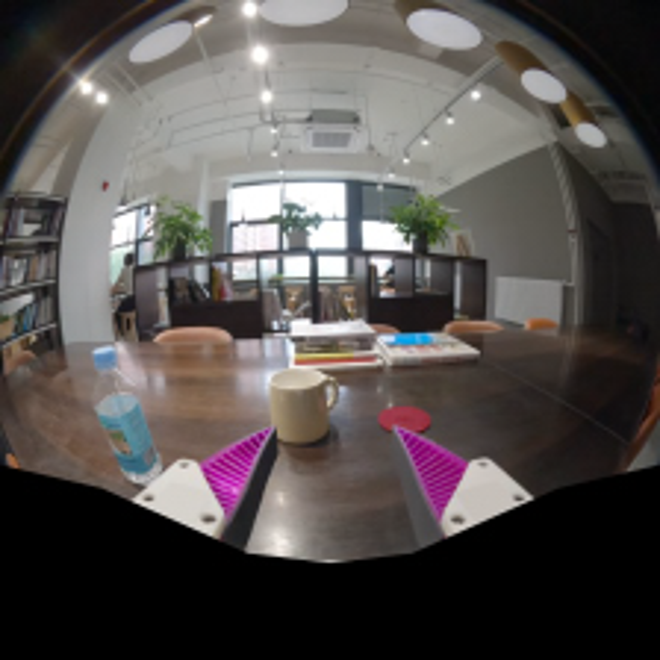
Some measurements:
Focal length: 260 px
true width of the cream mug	88 mm
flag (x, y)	can't see any flag
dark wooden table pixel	(178, 399)
